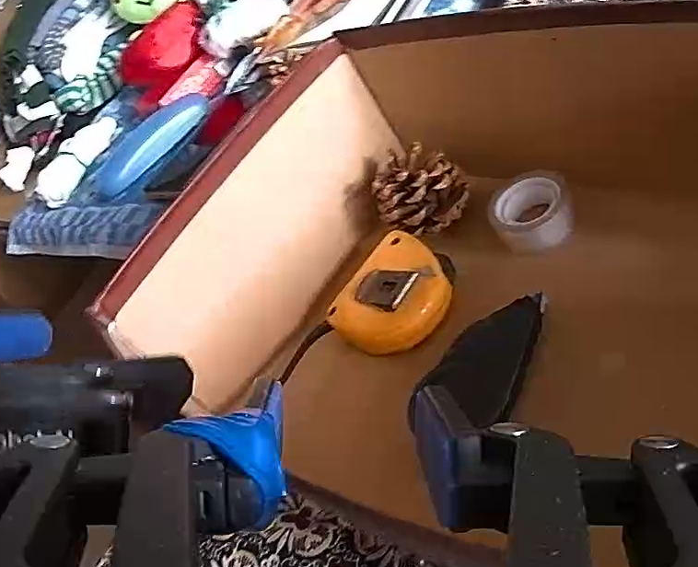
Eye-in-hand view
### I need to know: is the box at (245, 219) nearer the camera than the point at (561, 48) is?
No.

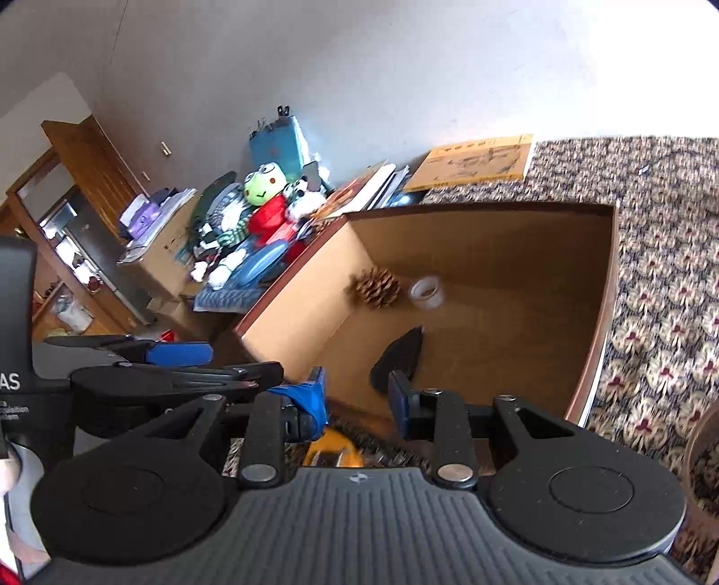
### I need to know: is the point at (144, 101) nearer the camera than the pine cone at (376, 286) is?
No.

